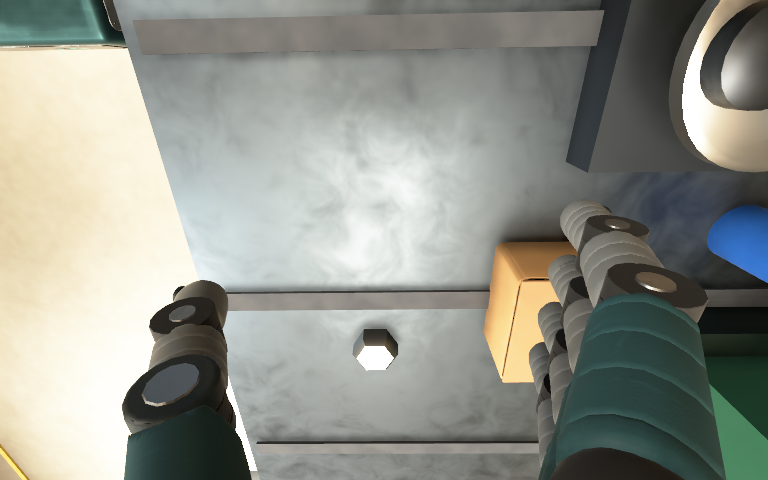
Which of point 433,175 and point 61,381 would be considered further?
point 61,381

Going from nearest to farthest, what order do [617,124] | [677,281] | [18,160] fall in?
[677,281]
[617,124]
[18,160]

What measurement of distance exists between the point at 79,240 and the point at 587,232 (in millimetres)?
1856

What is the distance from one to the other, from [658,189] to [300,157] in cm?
44.2

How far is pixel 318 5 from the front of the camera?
33.8 cm

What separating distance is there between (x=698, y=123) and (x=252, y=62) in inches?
16.13

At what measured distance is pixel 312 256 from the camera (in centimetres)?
46.5

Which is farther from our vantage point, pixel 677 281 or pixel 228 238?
pixel 228 238

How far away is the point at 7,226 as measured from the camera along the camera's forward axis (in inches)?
54.23

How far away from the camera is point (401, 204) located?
1.413ft

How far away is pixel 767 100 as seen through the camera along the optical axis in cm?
23.5

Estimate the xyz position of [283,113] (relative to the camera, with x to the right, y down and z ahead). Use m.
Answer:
(-0.114, -0.143, 0.383)

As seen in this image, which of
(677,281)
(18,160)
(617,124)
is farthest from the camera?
(18,160)

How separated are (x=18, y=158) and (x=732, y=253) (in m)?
1.995

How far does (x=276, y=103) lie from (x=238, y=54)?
59 mm

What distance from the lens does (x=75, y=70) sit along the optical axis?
1122 mm

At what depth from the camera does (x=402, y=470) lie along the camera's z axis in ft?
2.242

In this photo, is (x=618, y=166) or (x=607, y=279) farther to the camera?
(x=618, y=166)

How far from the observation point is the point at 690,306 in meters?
0.065

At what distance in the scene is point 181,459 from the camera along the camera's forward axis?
0.071 m

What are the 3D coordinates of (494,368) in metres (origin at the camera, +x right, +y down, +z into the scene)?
(0.182, 0.211, 0.556)

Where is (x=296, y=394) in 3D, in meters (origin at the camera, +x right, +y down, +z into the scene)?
(-0.152, 0.268, 0.587)

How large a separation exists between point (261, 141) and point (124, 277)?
4.912 ft
